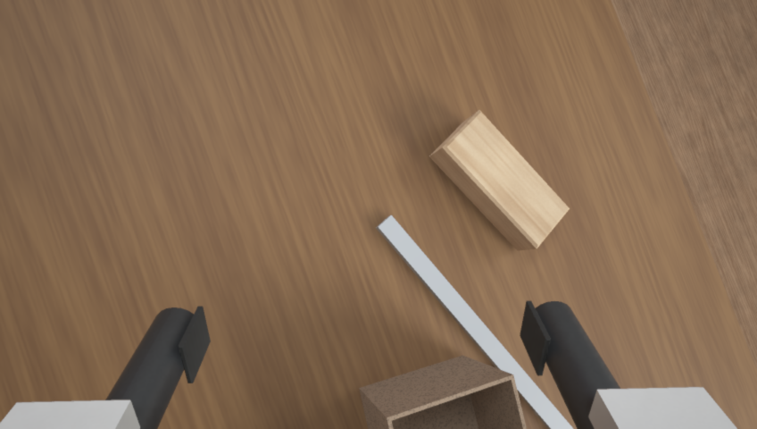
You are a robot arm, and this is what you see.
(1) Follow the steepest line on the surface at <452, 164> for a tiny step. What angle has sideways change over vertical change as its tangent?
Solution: around 1 deg
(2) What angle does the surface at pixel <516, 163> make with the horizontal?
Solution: around 0 deg
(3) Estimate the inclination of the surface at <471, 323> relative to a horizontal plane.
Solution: around 0 deg
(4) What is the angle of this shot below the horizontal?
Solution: around 73 deg
